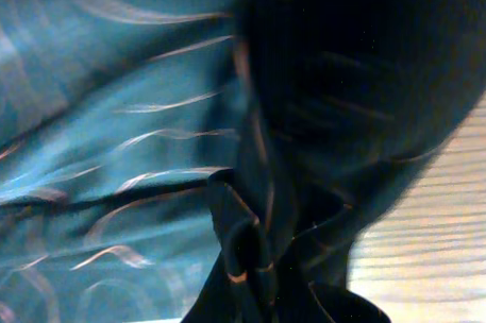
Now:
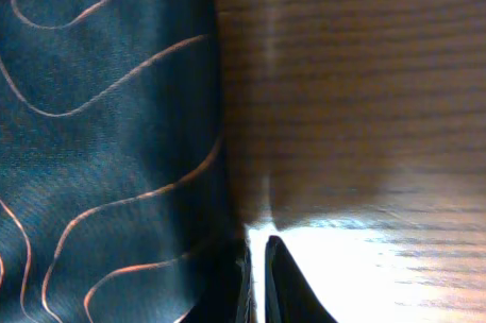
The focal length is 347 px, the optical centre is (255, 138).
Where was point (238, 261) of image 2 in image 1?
on the gripper
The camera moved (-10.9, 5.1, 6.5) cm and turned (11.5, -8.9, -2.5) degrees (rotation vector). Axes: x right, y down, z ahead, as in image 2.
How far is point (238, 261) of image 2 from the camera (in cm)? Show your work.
Same point in image 1: it moves with the camera, so can't triangulate
Depth ≈ 8.4 cm
